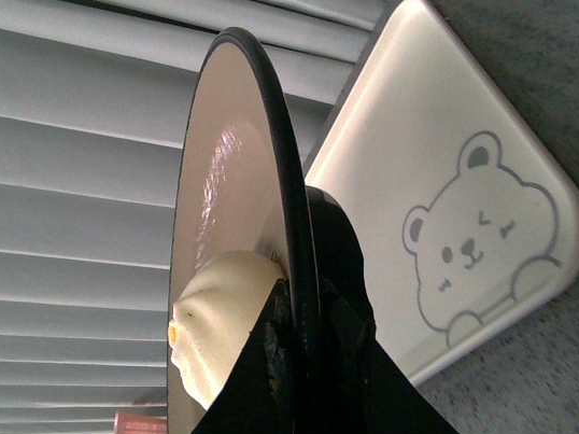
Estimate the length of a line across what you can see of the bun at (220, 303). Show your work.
Physical span ≈ 4.9 cm
Endpoints: (180, 378), (248, 252)
Span in the image = sqrt((248 - 180)^2 + (378 - 252)^2) = 143 px
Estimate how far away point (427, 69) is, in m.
0.312
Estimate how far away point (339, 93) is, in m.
0.465
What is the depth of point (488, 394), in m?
0.213
